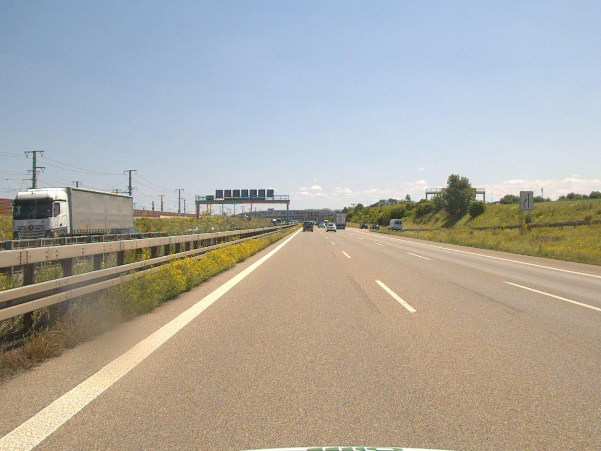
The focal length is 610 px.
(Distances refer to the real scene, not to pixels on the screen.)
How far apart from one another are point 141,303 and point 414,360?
5141 mm

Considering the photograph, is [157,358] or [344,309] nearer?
[157,358]

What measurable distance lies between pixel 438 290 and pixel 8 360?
9980mm

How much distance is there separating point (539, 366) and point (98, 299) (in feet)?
21.5

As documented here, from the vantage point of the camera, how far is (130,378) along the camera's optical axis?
5.96 meters

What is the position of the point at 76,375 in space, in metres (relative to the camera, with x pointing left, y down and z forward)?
(2.20, 1.40, 6.04)

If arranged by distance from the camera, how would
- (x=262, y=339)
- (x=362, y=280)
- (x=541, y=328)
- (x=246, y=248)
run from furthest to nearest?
1. (x=246, y=248)
2. (x=362, y=280)
3. (x=541, y=328)
4. (x=262, y=339)

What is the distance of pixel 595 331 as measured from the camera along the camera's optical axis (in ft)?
29.1

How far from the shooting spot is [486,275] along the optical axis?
60.9 ft

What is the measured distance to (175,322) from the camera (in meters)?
9.33

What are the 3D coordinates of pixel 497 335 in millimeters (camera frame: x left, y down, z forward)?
(-2746, 1466, 8361)

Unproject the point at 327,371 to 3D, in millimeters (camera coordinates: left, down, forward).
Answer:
(-283, 1454, 6323)

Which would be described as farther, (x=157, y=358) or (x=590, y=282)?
(x=590, y=282)

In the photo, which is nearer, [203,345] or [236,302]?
[203,345]

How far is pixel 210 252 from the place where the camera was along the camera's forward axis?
18909 millimetres

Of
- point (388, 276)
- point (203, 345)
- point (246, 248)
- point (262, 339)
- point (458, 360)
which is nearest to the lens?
point (458, 360)

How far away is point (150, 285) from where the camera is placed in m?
10.8

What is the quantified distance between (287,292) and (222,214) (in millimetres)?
23019

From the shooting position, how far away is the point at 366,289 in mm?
14257

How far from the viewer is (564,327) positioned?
29.8ft

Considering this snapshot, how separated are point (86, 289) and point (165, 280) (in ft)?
8.39

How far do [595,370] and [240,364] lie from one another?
12.3ft

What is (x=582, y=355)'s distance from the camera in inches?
277
